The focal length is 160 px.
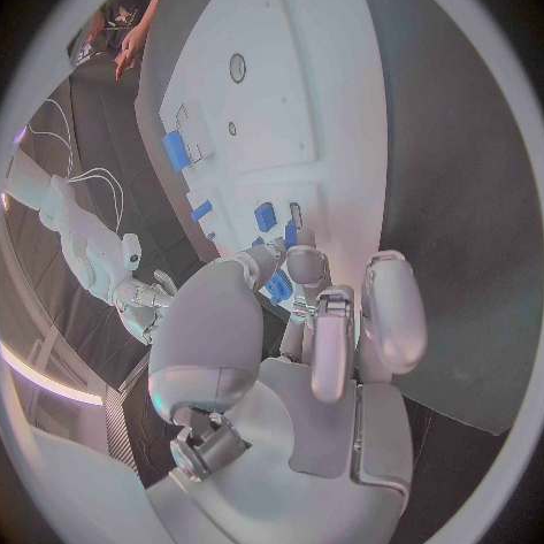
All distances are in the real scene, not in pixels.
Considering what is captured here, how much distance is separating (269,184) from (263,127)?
0.159 feet

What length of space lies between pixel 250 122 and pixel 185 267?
1370 millimetres

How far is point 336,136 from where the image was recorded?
3.55 inches

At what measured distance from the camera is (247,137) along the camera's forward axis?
135 millimetres

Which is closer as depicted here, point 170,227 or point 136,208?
point 136,208

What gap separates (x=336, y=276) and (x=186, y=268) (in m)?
1.38

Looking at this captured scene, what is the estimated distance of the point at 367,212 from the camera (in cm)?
10.5

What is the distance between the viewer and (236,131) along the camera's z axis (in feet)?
0.46

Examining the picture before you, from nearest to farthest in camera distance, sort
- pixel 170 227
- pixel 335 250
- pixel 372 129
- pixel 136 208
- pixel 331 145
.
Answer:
pixel 372 129 → pixel 331 145 → pixel 335 250 → pixel 136 208 → pixel 170 227

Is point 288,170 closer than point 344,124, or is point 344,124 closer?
point 344,124

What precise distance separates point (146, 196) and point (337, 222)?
137.0cm

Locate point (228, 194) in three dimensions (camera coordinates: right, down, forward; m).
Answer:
(-0.067, -0.095, 0.225)

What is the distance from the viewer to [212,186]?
24.5 centimetres

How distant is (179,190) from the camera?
1.434 feet

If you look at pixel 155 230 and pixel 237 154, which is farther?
pixel 155 230

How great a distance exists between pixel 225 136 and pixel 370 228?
17.3 cm

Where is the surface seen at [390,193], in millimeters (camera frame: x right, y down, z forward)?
(84, -45, 87)

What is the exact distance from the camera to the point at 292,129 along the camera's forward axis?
0.337 feet

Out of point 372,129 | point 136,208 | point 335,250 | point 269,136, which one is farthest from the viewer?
point 136,208

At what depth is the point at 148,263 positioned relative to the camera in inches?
40.34

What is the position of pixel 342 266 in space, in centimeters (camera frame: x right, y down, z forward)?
(7.2, -0.5, 15.2)

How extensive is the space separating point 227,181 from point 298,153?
133 millimetres

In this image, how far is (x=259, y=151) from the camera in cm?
13.5
